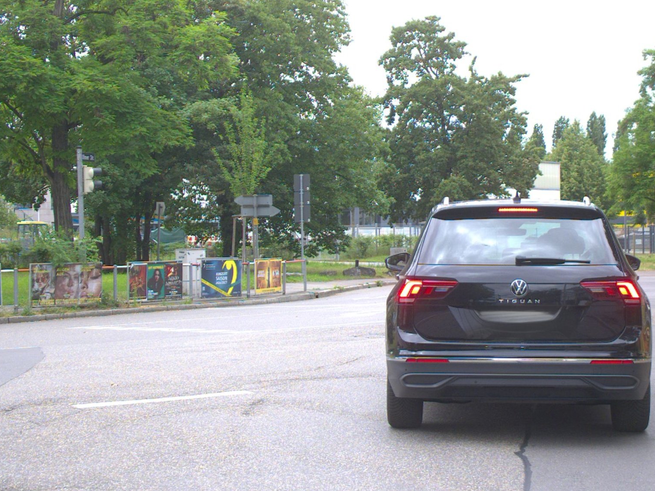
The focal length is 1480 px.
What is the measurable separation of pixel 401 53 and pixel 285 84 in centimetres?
1718

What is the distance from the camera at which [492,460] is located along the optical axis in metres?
9.02

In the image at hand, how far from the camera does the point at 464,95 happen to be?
237 ft

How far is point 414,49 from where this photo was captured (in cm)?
7144

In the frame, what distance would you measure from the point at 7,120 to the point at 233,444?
27.3 metres

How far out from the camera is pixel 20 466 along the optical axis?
9.01m

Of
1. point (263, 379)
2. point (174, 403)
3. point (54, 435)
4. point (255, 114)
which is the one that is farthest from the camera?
point (255, 114)

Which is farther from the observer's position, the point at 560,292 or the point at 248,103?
the point at 248,103

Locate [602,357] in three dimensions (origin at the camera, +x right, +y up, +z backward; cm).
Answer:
(174, -70, -934)

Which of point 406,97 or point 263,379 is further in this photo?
point 406,97

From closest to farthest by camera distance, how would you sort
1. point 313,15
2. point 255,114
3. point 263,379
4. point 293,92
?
1. point 263,379
2. point 255,114
3. point 293,92
4. point 313,15

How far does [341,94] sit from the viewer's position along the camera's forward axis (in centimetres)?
6123

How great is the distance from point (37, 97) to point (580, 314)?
2783 cm

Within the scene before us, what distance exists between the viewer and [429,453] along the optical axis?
922cm

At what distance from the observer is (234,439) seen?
32.3 ft

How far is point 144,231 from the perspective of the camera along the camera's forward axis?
55.8 metres

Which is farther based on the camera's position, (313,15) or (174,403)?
(313,15)

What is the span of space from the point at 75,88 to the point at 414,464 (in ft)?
93.0

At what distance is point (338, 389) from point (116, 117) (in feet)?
79.0

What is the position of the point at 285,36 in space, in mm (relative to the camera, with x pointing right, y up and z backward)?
(-1612, 7892, -56324)

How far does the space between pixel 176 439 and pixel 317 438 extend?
3.09ft

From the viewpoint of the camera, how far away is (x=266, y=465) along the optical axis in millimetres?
8862

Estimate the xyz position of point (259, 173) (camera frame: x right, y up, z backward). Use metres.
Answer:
(-2.33, 2.44, -50.55)
